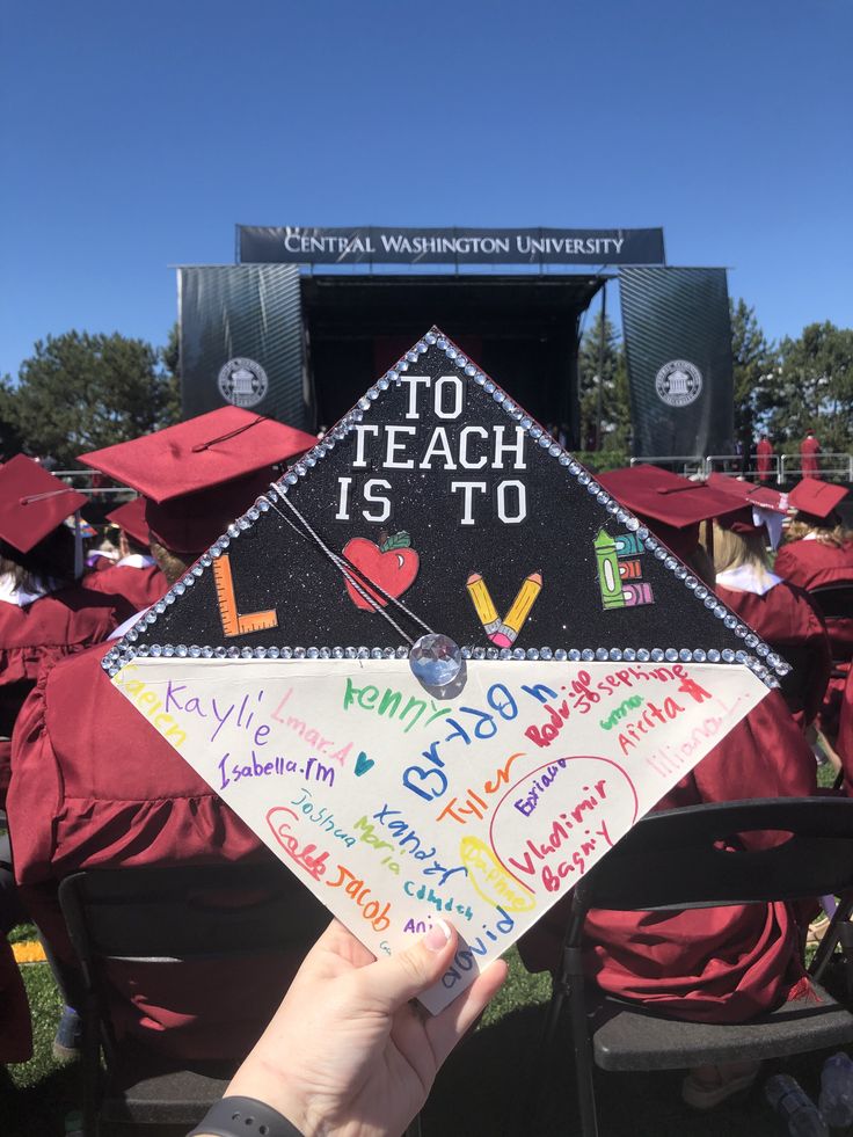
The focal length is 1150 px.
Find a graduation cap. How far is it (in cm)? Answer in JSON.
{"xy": [443, 662], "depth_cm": 56.7}
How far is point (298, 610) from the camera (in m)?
0.58
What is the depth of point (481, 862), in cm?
55.8
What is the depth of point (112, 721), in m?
0.78
